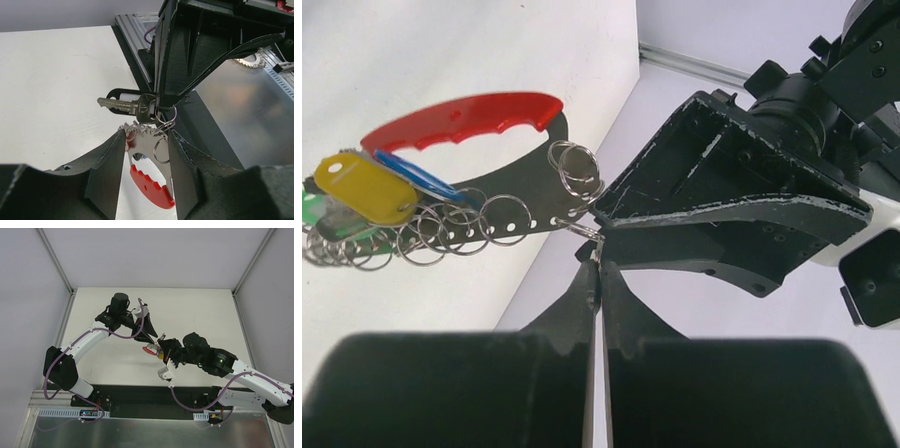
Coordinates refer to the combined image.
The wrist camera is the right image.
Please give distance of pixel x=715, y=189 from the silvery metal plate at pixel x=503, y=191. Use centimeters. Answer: Roughly 9.7 centimeters
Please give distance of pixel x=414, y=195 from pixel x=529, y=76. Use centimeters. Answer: Roughly 40.6 centimeters
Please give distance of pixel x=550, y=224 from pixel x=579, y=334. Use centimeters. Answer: Roughly 8.5 centimeters
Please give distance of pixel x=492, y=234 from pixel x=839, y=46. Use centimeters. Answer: Roughly 21.4 centimeters
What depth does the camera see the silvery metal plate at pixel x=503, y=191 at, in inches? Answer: Roughly 6.2 inches
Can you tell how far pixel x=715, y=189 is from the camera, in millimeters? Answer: Roughly 170 millimeters
